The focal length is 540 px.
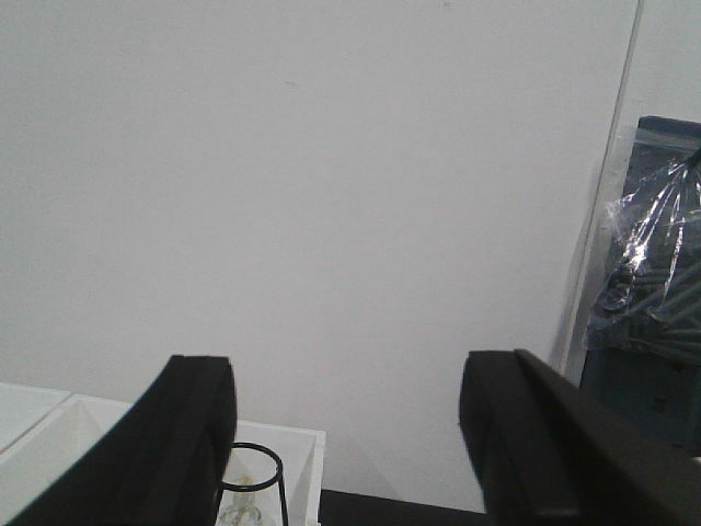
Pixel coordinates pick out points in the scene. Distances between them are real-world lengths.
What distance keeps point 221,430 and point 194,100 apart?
0.642 m

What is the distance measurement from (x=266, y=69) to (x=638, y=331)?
535 mm

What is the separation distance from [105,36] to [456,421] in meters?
0.665

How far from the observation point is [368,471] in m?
0.748

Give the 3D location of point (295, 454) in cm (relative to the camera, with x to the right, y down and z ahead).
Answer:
(-6.9, 25.3, 66.5)

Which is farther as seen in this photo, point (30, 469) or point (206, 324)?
point (206, 324)

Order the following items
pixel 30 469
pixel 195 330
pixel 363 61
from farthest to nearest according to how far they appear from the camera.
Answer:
pixel 195 330 → pixel 363 61 → pixel 30 469

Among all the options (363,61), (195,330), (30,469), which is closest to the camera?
(30,469)

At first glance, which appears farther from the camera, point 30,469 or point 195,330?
point 195,330

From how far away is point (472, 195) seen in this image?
2.278 feet

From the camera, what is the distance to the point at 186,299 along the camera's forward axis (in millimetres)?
717

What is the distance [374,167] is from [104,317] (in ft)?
1.330

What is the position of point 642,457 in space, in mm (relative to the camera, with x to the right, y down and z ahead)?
(40, 29, 75)

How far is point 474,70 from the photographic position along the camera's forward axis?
26.38 inches

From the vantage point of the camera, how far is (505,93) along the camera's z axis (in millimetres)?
672

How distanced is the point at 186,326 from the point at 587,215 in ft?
1.753

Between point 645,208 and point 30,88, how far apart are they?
75.7 cm

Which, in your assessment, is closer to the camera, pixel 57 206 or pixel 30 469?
pixel 30 469

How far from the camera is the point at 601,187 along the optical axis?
65.7 cm

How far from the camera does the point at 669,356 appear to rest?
0.636 m

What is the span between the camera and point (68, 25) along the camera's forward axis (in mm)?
667

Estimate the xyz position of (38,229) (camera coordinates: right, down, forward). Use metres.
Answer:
(-0.403, -0.023, 0.704)

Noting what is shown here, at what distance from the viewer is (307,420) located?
0.739 m
